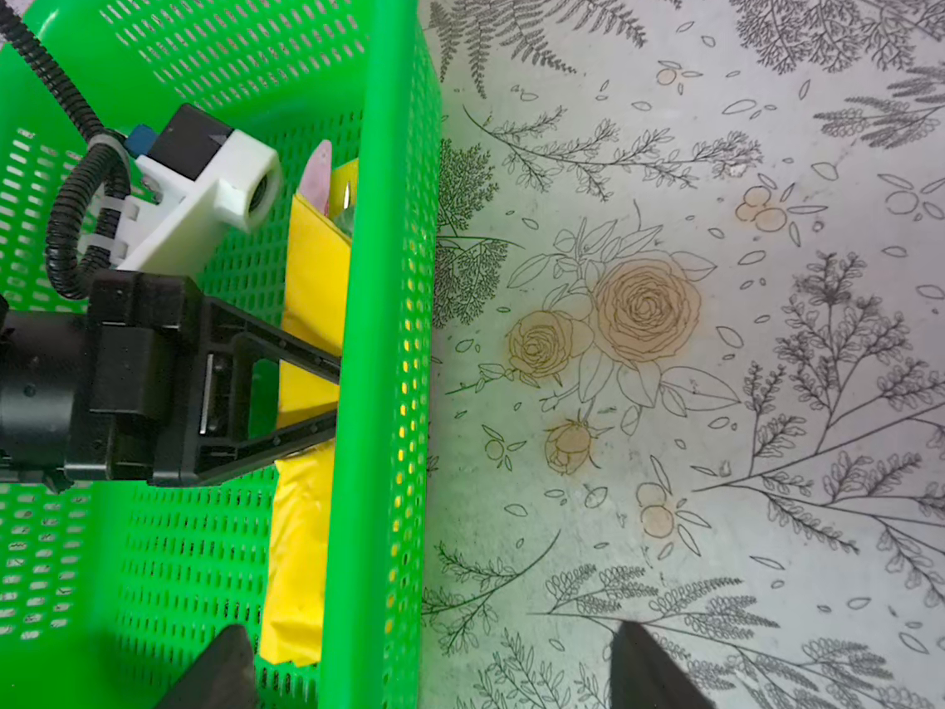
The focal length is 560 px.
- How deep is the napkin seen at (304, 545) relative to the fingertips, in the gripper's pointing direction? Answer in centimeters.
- Roughly 10.3 centimeters.
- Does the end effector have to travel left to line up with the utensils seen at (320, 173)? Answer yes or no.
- Yes
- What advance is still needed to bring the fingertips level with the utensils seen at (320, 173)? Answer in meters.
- 0.197 meters forward.
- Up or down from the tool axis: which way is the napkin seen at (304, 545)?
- It's down.
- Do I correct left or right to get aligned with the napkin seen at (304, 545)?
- That's left.
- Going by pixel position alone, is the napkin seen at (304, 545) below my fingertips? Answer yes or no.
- No.
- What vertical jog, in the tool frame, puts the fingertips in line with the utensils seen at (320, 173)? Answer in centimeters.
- It's 3.7 centimeters up.
